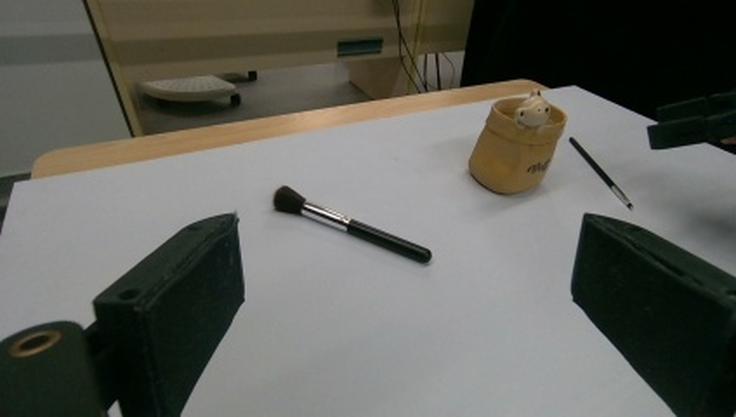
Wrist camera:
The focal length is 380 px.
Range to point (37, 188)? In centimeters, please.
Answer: 33.9
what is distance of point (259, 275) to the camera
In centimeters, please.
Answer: 28.2
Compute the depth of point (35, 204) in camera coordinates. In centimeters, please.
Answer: 32.3
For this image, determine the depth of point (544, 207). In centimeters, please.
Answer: 38.0
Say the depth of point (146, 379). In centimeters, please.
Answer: 6.0
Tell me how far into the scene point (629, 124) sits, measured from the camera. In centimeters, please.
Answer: 56.0
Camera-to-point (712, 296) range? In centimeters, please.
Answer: 6.0
